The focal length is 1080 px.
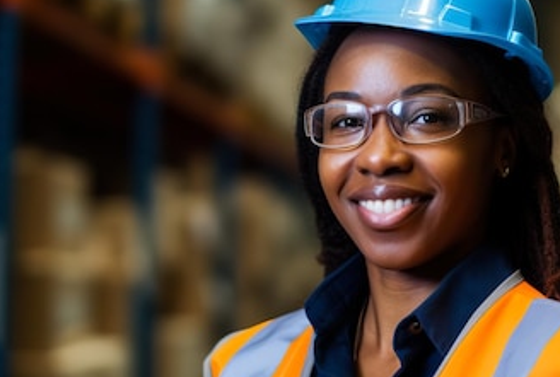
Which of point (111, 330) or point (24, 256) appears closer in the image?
point (24, 256)

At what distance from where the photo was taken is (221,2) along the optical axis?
6.46 m

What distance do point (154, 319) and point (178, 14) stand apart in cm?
161

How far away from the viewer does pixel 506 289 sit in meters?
1.54

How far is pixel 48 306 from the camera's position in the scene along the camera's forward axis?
14.0 feet

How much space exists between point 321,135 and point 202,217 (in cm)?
487

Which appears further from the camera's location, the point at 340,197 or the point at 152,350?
the point at 152,350

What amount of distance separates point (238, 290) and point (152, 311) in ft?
6.48

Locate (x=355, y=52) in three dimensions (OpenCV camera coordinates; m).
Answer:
(0.11, -0.21, 1.62)

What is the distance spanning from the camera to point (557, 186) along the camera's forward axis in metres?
1.65

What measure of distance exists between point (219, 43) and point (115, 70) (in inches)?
60.2

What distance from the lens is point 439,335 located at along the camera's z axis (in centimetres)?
151

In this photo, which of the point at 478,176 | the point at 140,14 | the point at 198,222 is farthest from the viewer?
the point at 198,222

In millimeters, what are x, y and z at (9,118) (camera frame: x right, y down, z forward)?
(-918, -238, 3736)

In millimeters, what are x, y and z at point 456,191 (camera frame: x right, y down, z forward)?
(255, 5, 1545)

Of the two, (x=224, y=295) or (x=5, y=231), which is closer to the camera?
(x=5, y=231)

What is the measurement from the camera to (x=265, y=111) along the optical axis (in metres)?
8.13

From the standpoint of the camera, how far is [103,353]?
4.68 m

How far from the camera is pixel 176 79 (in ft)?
19.5

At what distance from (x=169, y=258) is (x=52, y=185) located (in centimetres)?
187

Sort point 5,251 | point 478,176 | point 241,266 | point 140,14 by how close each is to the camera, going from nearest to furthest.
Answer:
point 478,176 < point 5,251 < point 140,14 < point 241,266

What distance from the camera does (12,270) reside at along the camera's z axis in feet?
14.1

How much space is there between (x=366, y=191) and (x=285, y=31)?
7.37 meters
